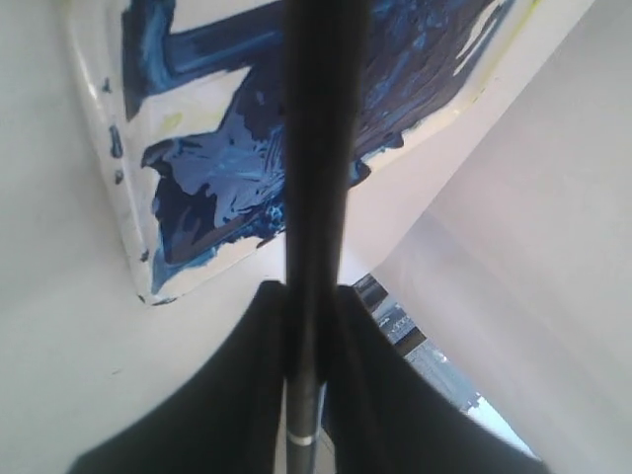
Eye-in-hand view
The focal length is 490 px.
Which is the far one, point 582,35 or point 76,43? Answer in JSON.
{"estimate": "point 582,35"}
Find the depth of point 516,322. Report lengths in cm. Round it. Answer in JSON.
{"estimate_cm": 65}
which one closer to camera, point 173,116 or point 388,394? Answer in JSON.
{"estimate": "point 388,394"}
